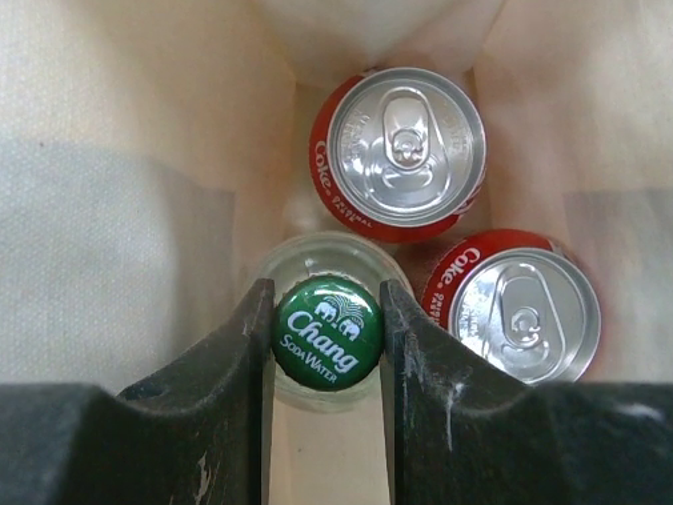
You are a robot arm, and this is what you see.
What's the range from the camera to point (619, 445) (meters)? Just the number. 0.033
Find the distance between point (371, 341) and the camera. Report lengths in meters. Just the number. 0.117
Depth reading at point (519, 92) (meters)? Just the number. 0.217
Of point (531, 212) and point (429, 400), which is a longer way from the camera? point (531, 212)
